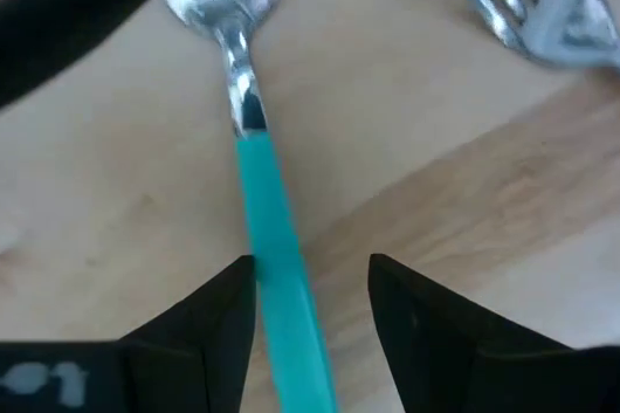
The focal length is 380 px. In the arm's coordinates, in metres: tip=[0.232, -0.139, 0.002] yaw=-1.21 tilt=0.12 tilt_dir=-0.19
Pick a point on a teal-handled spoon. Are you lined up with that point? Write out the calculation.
Teal-handled spoon: at (270, 226)
Spot straight below the gripper: (309, 250)
Gap right in the picture ~ -0.013 m
Gap up in the picture ~ 0.011 m
Picture right, in the arm's axes = (cos(yaw), sin(yaw)) = (cos(-1.21), sin(-1.21)) = (0.353, -0.936)
Picture up, in the arm's axes = (-sin(yaw), cos(yaw)) = (0.936, 0.353)
Move = gap right * picture right + gap up * picture up = -0.013 * (0.353, -0.936) + 0.011 * (0.936, 0.353) = (0.006, 0.016) m
Target = tip + move = (0.232, -0.139) + (0.006, 0.016) = (0.238, -0.123) m
Distance to move = sqrt(0.006**2 + 0.016**2) = 0.017 m
Lined up (within 0.02 m)? 0.017 < 0.02, so yes
